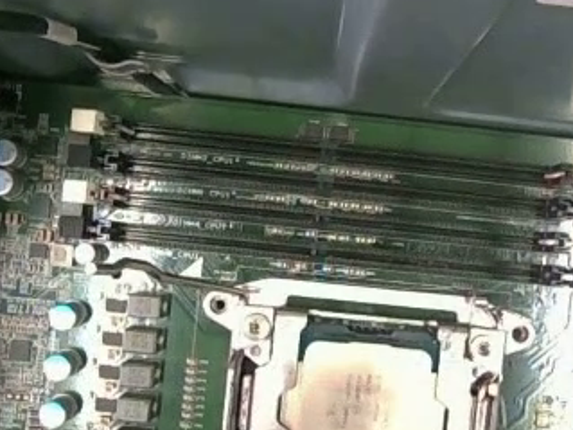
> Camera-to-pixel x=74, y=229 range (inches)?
8.2 in
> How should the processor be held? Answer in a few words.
By its edges, avoiding the contacts
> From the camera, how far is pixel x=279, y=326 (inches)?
8.5 in
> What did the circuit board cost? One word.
Unknown
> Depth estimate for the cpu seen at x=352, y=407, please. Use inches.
8.4 in
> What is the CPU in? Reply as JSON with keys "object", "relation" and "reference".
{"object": "CPU", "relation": "in", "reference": "metal-framed socket"}
